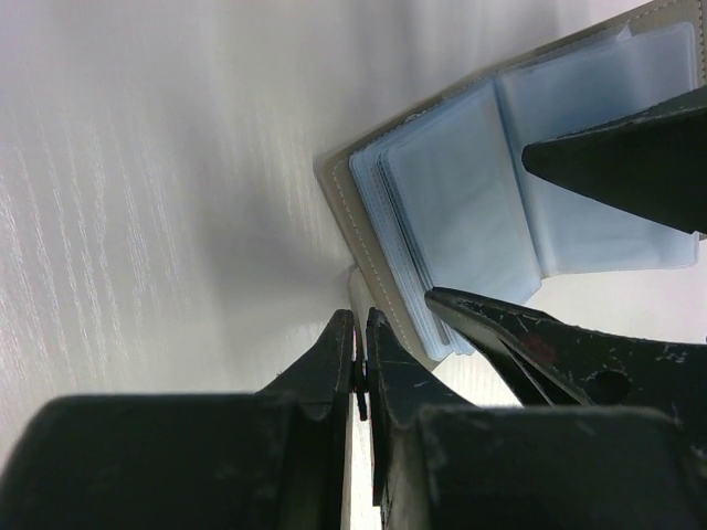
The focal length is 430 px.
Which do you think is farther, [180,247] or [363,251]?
[363,251]

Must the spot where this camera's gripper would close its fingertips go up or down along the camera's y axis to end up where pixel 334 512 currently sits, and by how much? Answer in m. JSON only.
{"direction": "down", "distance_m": 0.020}

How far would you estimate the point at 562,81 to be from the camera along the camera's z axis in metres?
0.159

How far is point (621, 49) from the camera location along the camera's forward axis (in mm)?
146

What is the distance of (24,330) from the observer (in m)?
0.119

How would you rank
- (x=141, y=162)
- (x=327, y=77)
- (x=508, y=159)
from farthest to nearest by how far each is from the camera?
(x=508, y=159), (x=327, y=77), (x=141, y=162)

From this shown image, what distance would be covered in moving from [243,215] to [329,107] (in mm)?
47

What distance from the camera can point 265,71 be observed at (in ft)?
0.439

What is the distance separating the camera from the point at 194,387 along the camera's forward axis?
14.6cm

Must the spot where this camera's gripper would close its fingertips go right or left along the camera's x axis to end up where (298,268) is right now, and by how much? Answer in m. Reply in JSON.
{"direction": "left", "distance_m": 0.023}

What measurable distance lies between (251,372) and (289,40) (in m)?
0.113

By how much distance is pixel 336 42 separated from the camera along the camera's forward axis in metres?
0.142

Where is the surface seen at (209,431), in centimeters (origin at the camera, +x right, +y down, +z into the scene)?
(-1.1, 1.2, 3.2)

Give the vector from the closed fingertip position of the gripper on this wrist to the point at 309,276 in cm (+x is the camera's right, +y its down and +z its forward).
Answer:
(-1.9, -1.5, 0.8)

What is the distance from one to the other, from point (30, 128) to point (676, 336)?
388 mm

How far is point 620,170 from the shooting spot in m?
0.145

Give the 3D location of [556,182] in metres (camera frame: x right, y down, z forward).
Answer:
(0.075, -0.032, 0.164)

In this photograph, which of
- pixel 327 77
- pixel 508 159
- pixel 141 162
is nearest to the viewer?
pixel 141 162

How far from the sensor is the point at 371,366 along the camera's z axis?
9.5cm

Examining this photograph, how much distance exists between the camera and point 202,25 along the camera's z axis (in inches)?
4.83

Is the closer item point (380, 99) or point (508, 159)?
point (380, 99)

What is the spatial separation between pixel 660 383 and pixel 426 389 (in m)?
0.042

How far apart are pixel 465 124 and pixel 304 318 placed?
0.094 meters

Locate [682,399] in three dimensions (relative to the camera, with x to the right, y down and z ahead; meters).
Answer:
(0.055, 0.023, 0.073)

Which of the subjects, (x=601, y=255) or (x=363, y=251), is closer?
(x=363, y=251)

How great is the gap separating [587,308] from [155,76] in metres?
0.243

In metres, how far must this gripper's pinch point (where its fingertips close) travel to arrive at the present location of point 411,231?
0.037
